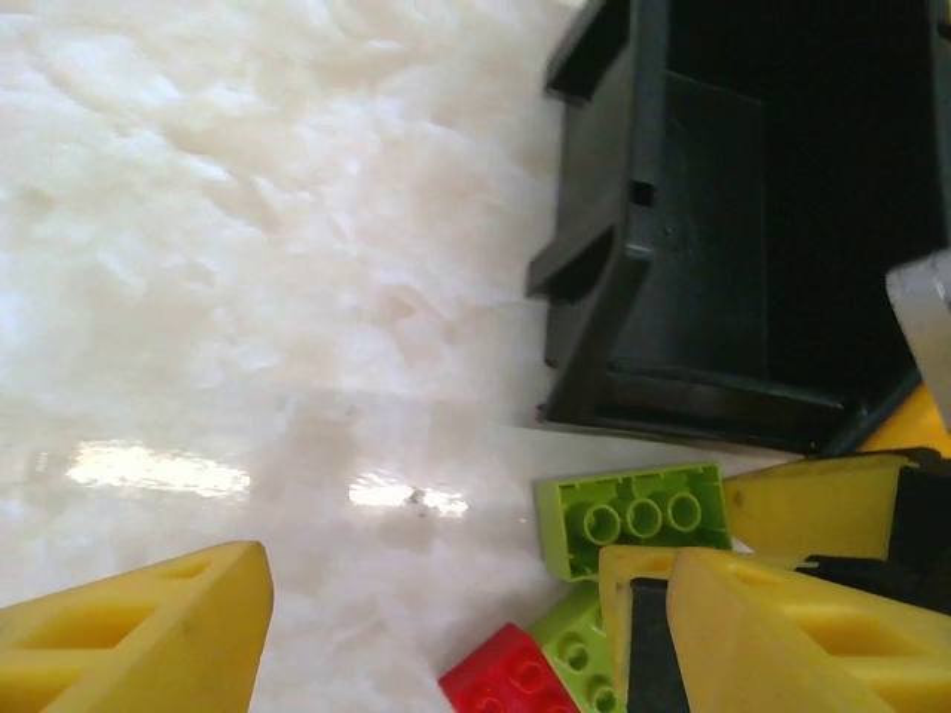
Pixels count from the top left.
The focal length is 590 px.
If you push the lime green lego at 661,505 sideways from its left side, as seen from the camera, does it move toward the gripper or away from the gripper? Away from the gripper.
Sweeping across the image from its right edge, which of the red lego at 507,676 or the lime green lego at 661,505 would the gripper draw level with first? The lime green lego.
